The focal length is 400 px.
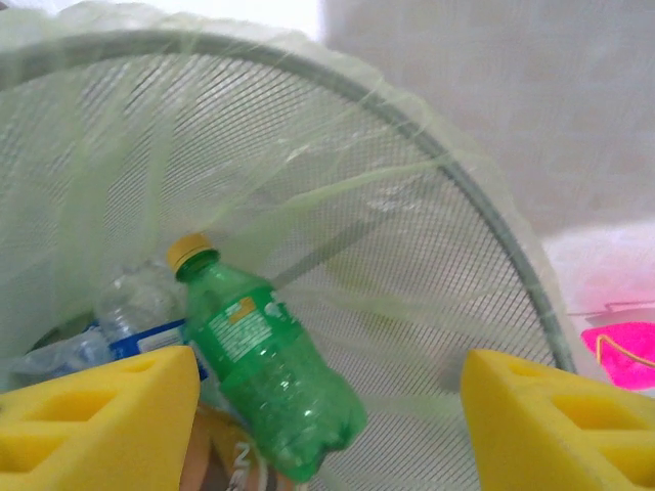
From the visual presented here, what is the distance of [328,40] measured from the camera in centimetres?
33.7

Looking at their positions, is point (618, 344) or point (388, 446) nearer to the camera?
point (388, 446)

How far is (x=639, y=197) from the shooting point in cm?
37.7

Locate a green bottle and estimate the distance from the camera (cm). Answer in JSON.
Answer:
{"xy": [266, 372], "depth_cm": 21.5}

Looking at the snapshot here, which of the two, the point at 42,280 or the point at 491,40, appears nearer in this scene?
the point at 42,280

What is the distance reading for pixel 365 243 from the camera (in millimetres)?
249

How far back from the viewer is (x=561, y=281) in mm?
504

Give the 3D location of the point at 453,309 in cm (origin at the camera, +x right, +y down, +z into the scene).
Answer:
(7.3, 3.8, 22.9)

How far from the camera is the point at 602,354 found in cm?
49.4

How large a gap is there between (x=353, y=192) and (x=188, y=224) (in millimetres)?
103

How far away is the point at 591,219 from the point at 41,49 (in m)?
0.47

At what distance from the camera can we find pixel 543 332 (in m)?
0.20

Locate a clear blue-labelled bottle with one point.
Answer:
[138, 317]

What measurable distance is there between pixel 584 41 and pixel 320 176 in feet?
0.76

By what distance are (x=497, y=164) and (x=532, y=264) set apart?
0.705ft

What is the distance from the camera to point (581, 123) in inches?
13.17

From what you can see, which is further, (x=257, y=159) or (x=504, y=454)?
(x=257, y=159)

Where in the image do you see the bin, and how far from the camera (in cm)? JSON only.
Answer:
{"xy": [389, 205], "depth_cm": 22.4}

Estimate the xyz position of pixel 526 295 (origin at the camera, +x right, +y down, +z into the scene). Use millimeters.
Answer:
(102, 26, 204)

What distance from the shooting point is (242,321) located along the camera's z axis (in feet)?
0.72
